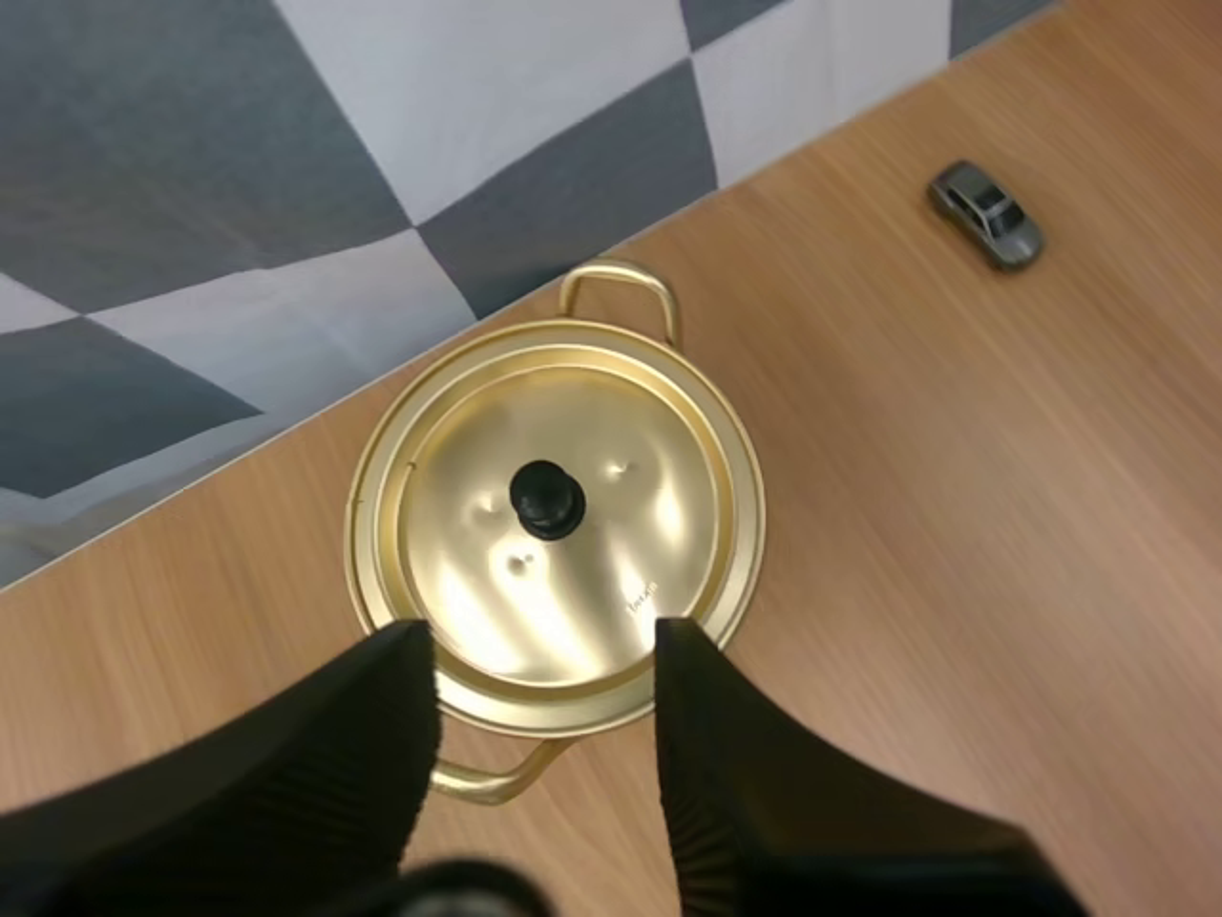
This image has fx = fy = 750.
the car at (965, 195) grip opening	2.7 centimeters
